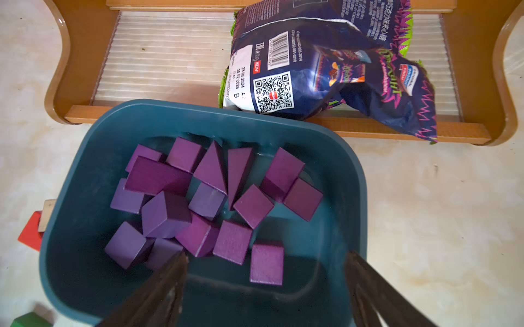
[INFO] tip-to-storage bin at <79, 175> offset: Left by 0.16m; up by 0.00m; forward by 0.07m
